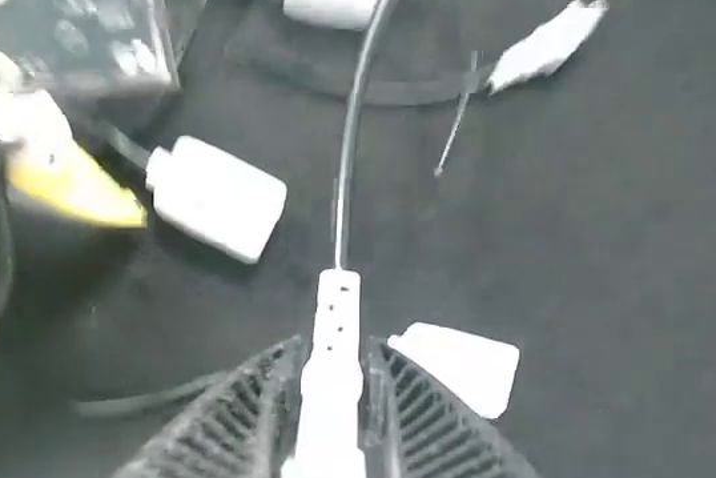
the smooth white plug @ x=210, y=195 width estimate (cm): 3.8
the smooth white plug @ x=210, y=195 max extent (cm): 5.9
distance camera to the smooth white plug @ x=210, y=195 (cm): 25.2
